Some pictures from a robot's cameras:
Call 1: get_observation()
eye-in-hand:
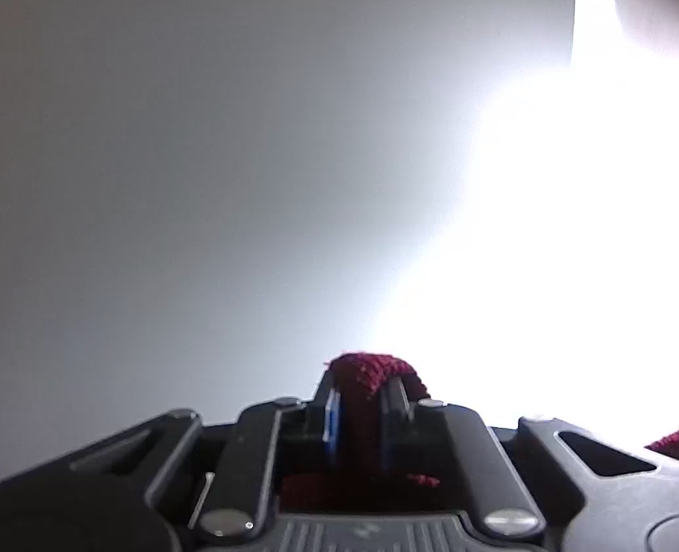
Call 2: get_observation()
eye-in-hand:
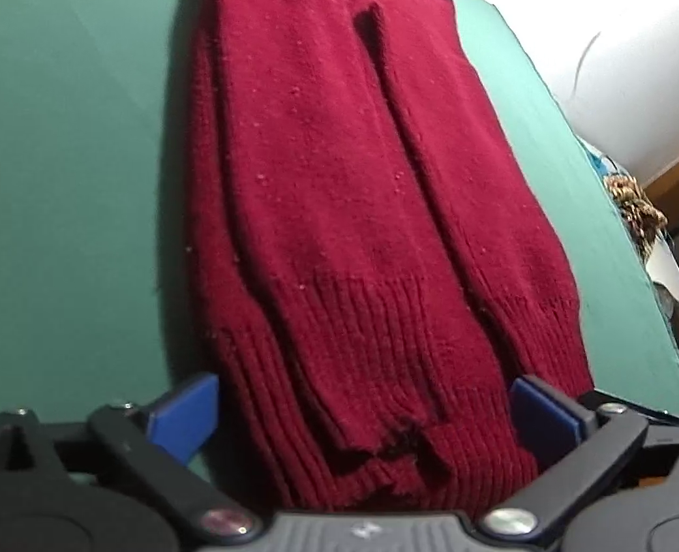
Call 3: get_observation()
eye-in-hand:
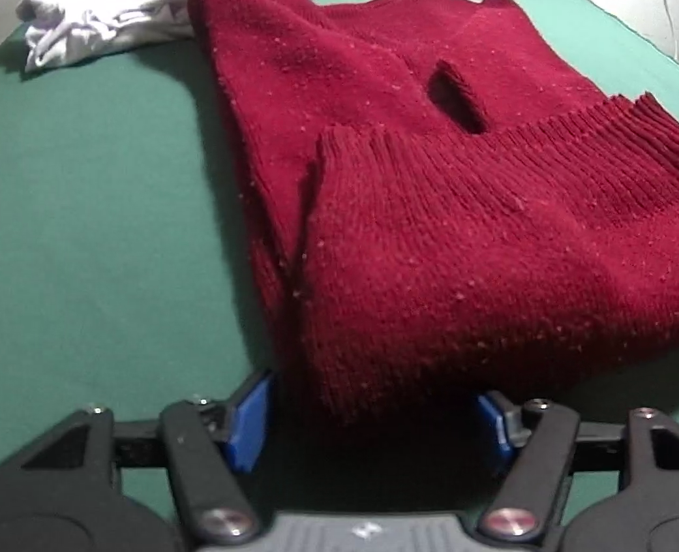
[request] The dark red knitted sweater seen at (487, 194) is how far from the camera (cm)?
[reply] About 16.7 centimeters from the camera.
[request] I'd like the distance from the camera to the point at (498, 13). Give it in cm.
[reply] I'd say 35.9 centimeters.
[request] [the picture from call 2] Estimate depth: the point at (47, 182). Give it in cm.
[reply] Its depth is about 17.3 centimeters.
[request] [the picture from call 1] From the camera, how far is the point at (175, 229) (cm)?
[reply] I'd say 61.2 centimeters.
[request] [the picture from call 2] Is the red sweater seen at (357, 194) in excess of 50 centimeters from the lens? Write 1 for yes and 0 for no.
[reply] 0
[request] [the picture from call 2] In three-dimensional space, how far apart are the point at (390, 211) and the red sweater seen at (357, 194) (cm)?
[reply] I'd say 2.0 centimeters.
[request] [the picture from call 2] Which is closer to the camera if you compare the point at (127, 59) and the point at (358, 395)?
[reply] The nearer one is the point at (358, 395).
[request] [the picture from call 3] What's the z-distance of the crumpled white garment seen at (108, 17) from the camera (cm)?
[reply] It's roughly 34.4 centimeters from the lens.
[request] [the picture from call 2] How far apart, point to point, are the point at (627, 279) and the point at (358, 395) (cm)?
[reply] Estimated: 41.1 centimeters.
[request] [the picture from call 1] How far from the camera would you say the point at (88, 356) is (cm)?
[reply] 63.0 centimeters, roughly.
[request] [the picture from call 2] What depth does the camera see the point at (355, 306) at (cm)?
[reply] It's 20.3 centimeters away.
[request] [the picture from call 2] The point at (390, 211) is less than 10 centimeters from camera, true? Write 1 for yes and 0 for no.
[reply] 0
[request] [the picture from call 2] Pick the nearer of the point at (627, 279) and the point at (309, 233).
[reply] That would be the point at (309, 233).
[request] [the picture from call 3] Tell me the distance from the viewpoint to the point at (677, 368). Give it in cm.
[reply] It's about 16.8 centimeters away.
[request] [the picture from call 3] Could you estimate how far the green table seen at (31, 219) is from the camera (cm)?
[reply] Maybe 22.2 centimeters.
